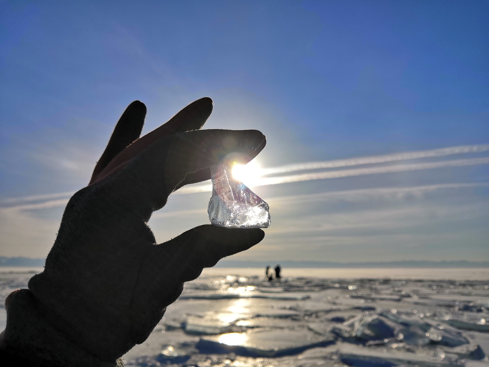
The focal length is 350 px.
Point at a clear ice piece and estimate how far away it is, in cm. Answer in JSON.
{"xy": [235, 202], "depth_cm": 19.6}
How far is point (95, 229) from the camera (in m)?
0.153
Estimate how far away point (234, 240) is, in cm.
17.1
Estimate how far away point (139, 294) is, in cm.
15.2
